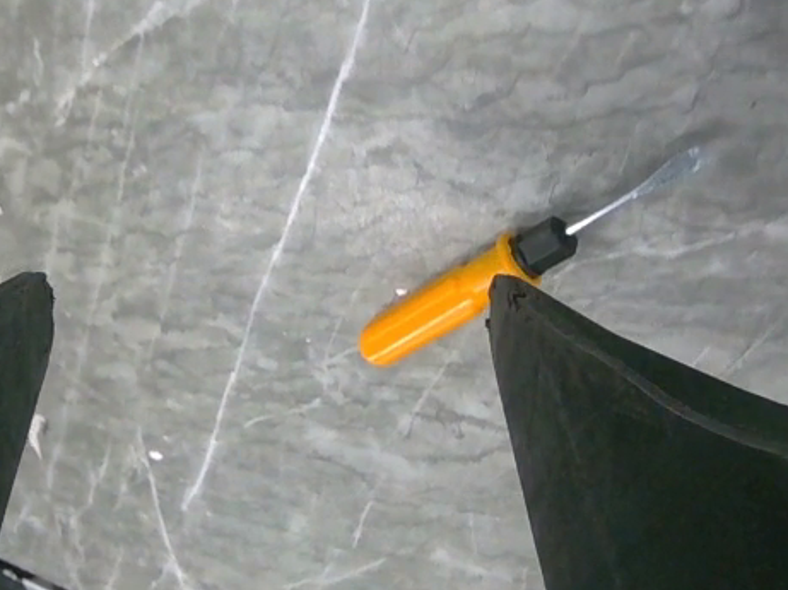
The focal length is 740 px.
Prompt: Forward distance along the gripper's pointing direction, fingertips to the orange-handled screwdriver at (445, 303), in cm?
Response: Roughly 4.8 cm ahead of the tips.

Prompt: I need to center on the orange-handled screwdriver. Shift left or right?
Response: Confirmed: right.

